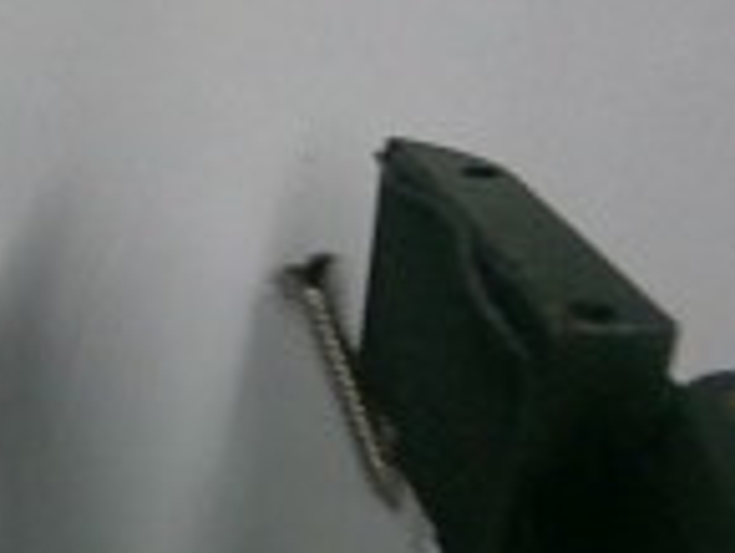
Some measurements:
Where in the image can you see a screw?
(x=347, y=383)
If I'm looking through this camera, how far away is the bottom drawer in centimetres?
I'd need a view that shows the bottom drawer, and this one doesn't.
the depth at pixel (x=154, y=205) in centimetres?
I'd say 11.4 centimeters.
